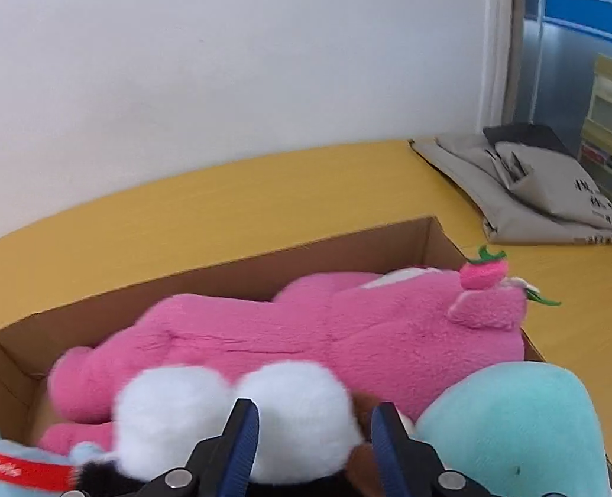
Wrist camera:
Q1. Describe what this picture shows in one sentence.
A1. A gripper's two dark fingers reach over a cardboard box of plush toys, including a large pink one, on a yellow table with a folded grey item behind it.

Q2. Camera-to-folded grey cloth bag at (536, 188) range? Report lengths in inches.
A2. Around 16.9 inches.

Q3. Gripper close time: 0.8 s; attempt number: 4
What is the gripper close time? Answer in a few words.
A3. 0.8 s

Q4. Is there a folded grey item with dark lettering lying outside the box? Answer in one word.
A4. Yes

